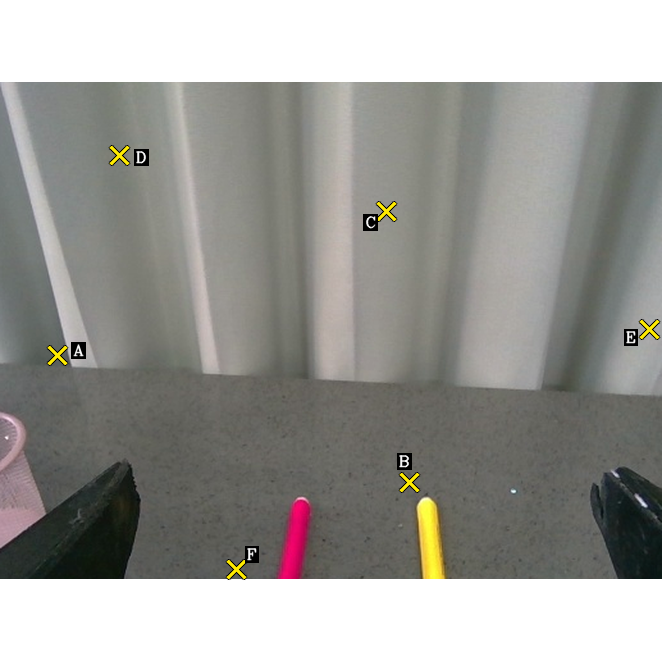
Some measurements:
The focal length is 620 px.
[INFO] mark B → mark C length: 23.9 centimetres
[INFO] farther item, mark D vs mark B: mark D
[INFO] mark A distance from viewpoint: 70.9 centimetres
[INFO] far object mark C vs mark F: mark C
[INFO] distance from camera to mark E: 58.7 centimetres
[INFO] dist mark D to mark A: 26.7 centimetres
